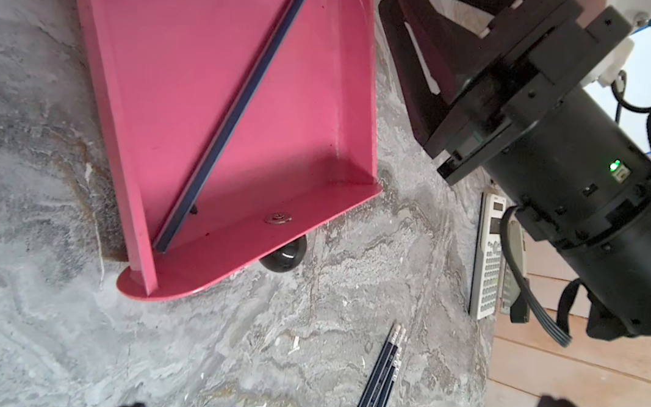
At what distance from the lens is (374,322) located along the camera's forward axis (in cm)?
37.9

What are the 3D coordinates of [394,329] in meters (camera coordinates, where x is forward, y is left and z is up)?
(0.407, -0.069, -0.116)

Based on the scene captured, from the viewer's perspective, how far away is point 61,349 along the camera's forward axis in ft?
0.597

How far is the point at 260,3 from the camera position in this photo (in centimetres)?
22.0

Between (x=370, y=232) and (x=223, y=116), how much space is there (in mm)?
181

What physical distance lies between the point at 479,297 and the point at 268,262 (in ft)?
1.390

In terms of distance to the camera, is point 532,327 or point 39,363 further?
point 532,327

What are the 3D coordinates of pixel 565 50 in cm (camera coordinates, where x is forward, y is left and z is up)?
(15.0, -9.1, 5.4)

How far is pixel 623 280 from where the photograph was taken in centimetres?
16.4

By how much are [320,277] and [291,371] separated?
0.064 meters

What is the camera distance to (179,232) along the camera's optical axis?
8.18 inches

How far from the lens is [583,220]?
0.543 feet

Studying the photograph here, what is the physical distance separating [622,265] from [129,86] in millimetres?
218

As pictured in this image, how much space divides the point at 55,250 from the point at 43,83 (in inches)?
2.50

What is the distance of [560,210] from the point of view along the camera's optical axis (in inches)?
6.75

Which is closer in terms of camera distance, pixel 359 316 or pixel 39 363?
pixel 39 363

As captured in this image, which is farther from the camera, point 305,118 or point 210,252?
point 305,118

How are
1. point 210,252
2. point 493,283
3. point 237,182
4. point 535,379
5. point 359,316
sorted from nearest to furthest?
point 210,252 → point 237,182 → point 359,316 → point 493,283 → point 535,379

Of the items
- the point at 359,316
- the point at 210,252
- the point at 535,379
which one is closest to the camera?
the point at 210,252

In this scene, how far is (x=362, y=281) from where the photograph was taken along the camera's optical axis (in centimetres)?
35.6

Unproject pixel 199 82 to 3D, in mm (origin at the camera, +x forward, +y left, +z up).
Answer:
(203, 62, 56)

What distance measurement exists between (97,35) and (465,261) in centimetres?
50.1

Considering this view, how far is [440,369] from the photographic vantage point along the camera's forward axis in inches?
20.34
